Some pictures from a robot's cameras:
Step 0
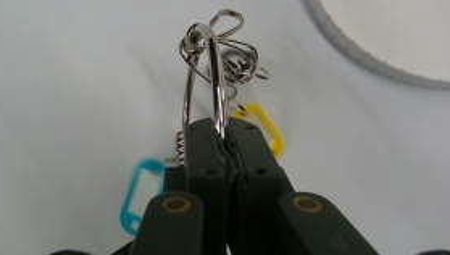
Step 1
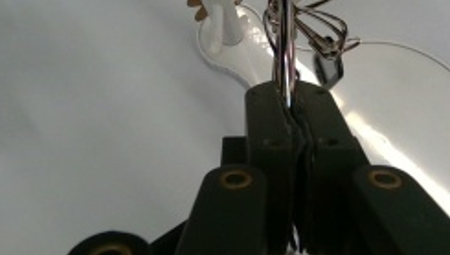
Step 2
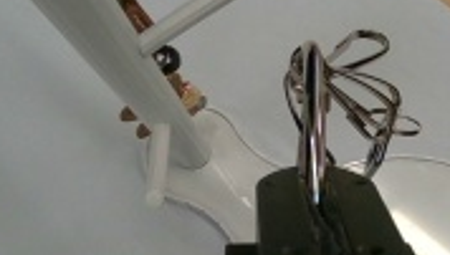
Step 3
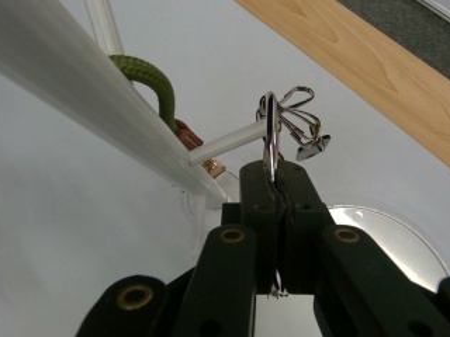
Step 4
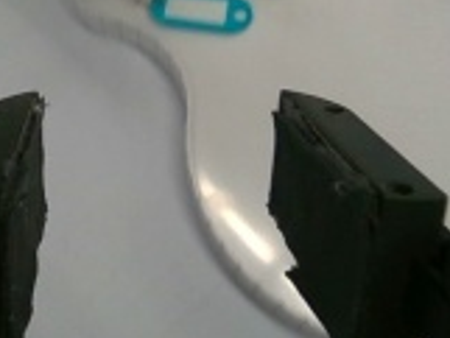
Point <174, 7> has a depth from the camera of 287mm.
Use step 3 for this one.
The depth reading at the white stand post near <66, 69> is 73mm.
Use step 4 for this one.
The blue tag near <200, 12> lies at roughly 286mm from the camera.
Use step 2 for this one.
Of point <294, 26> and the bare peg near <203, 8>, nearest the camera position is the bare peg near <203, 8>.
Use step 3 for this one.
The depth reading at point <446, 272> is 235mm.
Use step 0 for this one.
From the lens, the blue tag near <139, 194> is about 216mm away.
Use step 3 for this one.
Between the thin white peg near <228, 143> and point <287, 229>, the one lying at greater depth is the thin white peg near <228, 143>.
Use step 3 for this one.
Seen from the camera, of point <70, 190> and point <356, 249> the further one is point <70, 190>.
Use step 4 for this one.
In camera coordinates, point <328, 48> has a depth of 282mm.
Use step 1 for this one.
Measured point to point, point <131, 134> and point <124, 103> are 28mm apart.
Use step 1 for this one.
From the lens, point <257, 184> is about 72mm away.
